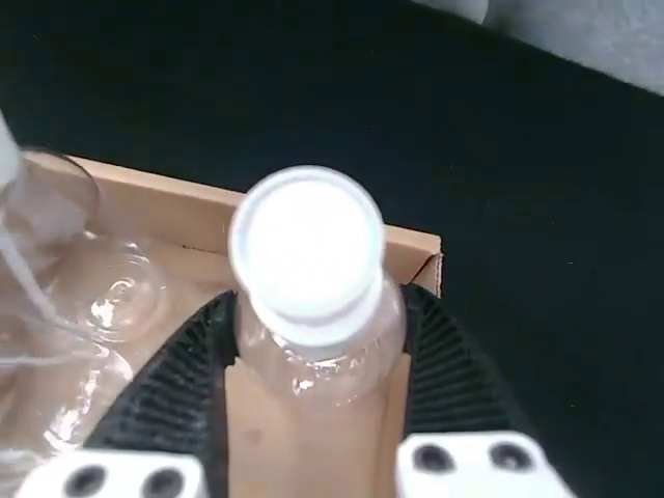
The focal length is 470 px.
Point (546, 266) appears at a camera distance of 21.8 centimeters.
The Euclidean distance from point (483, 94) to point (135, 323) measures 20.5 centimeters.
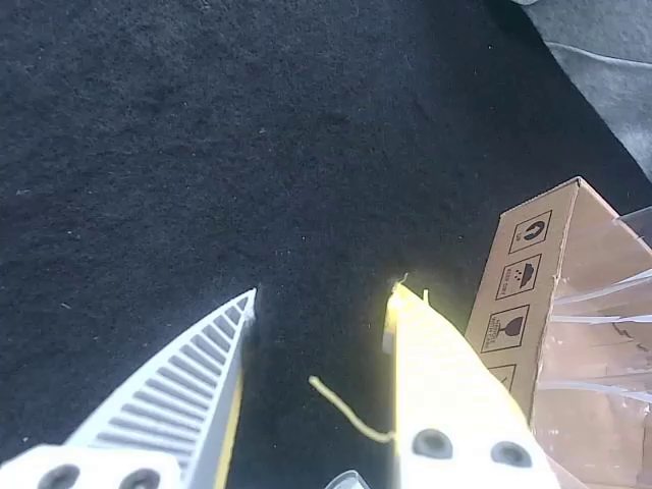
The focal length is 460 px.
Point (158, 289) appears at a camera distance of 17.3 centimeters.
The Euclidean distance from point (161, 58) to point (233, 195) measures 7.0 centimeters.
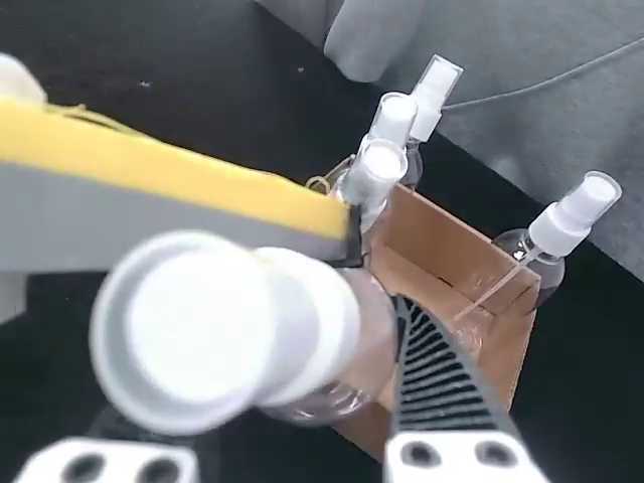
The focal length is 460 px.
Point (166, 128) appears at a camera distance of 36.3 centimeters.
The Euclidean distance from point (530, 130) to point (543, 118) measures 1.6 centimeters.
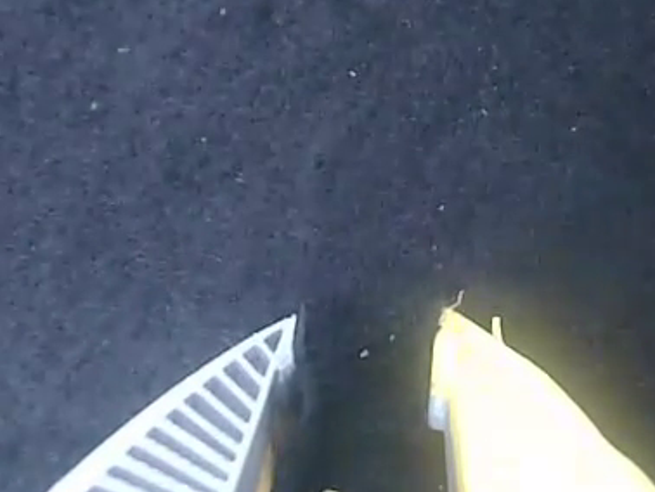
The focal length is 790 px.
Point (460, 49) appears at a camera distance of 14.1 centimeters.
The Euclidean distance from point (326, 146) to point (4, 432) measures 7.2 centimeters.
